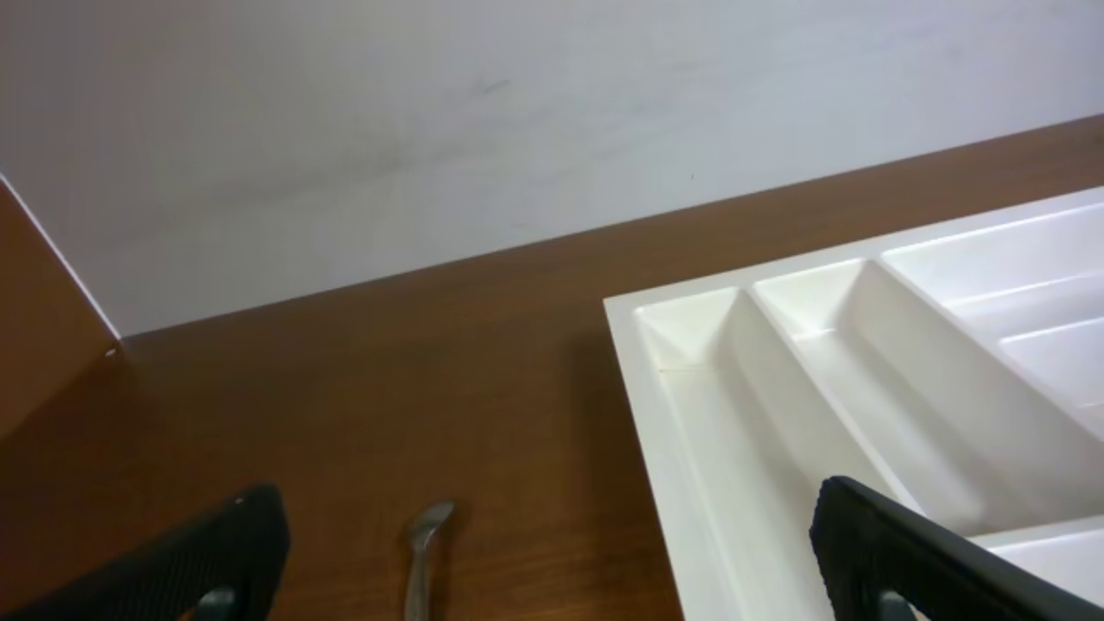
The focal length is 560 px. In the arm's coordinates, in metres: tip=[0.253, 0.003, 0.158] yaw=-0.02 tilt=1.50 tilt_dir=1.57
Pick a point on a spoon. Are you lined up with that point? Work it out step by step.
Spoon: pixel (432, 518)
Where the gripper would land if lowered vertically: below the picture
Offset right in the picture: about -0.108 m
Offset up in the picture: about 0.149 m
Picture right, in the arm's axes = (cos(yaw), sin(yaw)) = (cos(-0.02), sin(-0.02)) = (1.000, -0.020)
Picture up, in the arm's axes = (-sin(yaw), cos(yaw)) = (0.020, 1.000)
Move = offset right * picture right + offset up * picture up = -0.108 * (1.000, -0.020) + 0.149 * (0.020, 1.000) = (-0.105, 0.151) m
Goal = tip + move = (0.253, 0.003) + (-0.105, 0.151) = (0.148, 0.154) m
Distance to move = sqrt((-0.105)^2 + 0.151^2) = 0.184 m
Lined up (within 0.02 m)? 0.184 >= 0.02, so no
